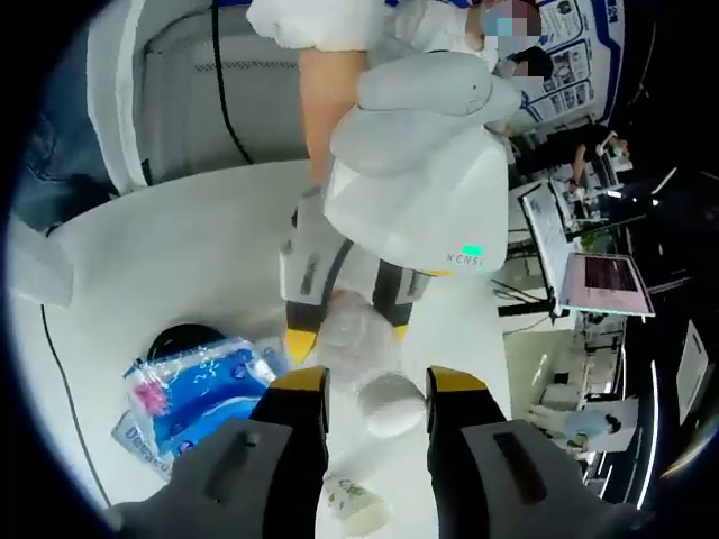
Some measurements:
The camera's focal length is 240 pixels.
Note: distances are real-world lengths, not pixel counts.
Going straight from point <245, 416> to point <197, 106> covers 34 cm.
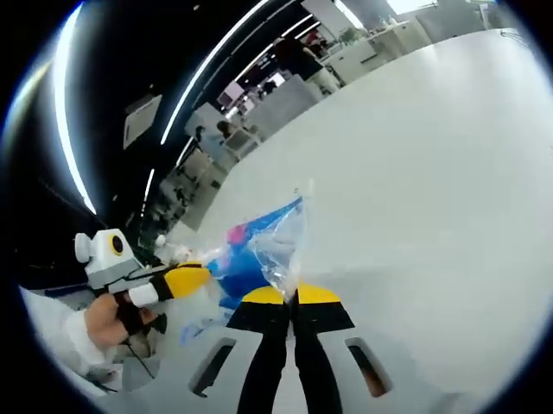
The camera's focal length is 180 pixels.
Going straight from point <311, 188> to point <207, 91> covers 593 cm.
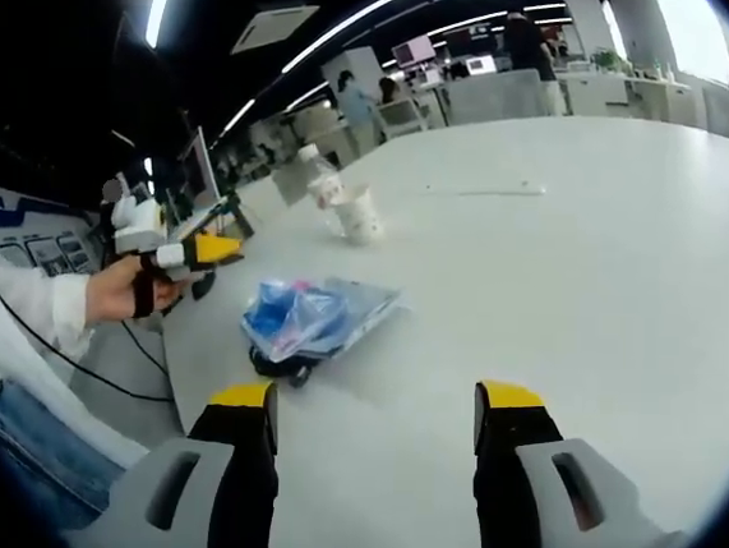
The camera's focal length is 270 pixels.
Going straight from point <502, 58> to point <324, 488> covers 375 cm.
